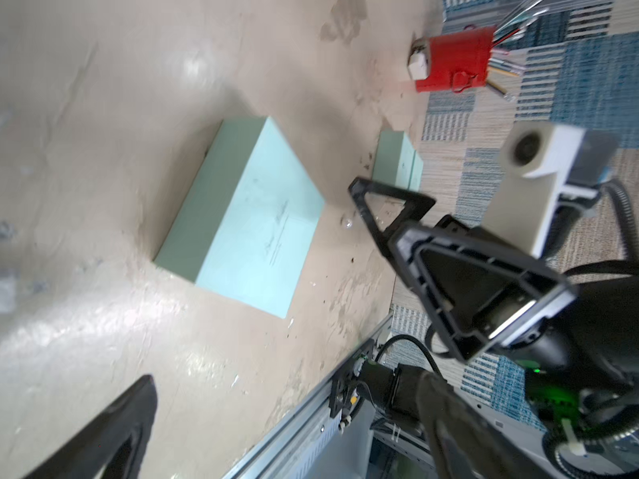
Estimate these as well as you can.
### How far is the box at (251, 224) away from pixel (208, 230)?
~2.4 centimeters

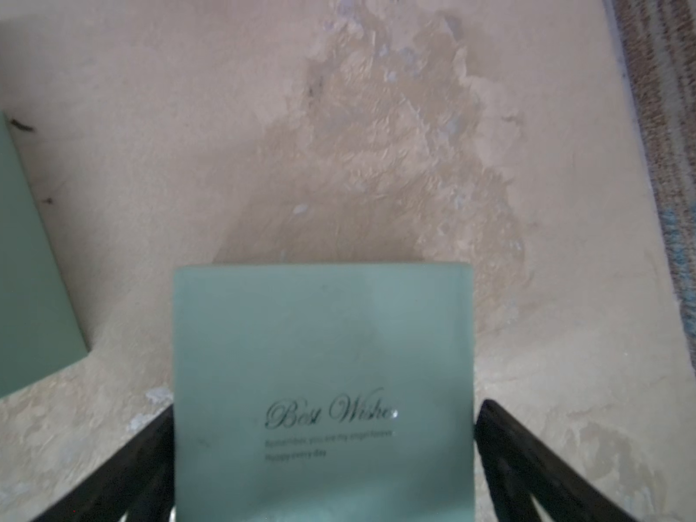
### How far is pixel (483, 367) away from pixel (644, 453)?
~9.7 centimeters

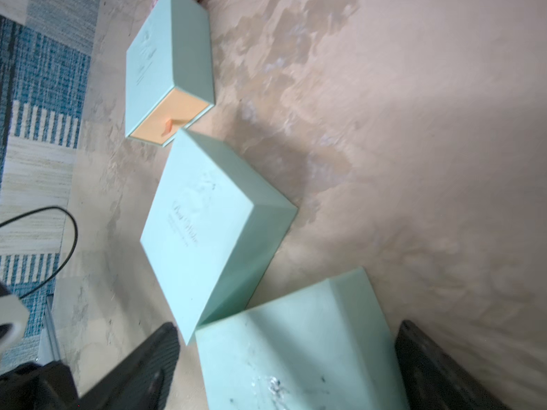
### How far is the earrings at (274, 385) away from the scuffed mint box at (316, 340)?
~2.9 centimeters

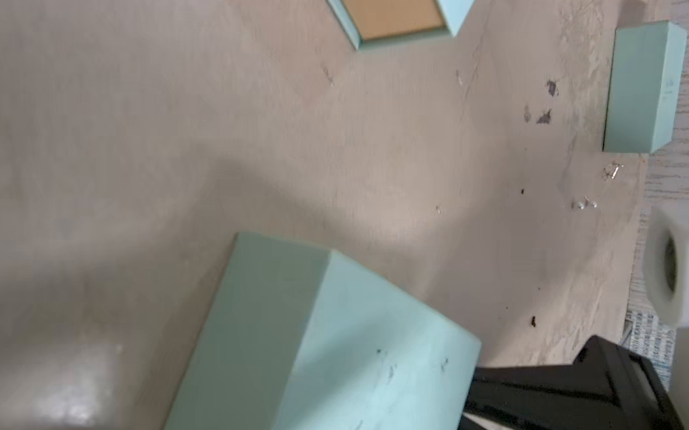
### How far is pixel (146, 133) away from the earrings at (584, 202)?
~32.2 centimeters

